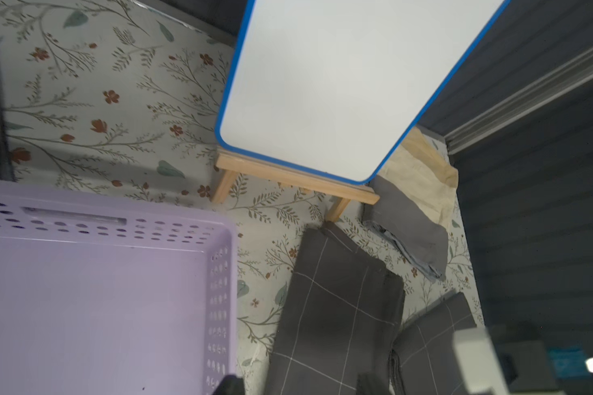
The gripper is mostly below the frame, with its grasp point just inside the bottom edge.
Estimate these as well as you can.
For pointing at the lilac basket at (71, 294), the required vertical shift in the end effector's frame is down.
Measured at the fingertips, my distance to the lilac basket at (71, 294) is 10.4 inches.
